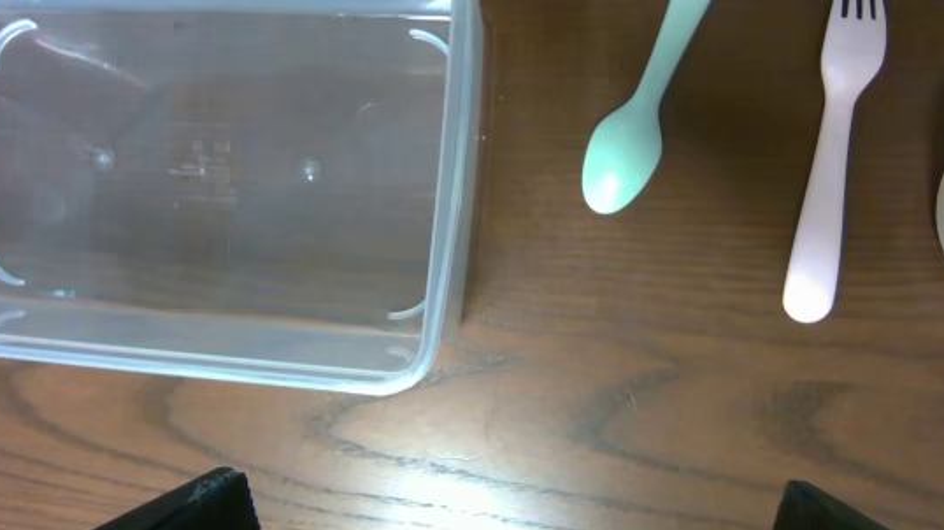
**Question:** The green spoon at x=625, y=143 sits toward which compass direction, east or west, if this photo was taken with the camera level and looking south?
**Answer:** West

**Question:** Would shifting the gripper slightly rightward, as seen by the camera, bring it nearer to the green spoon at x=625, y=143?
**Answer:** Yes

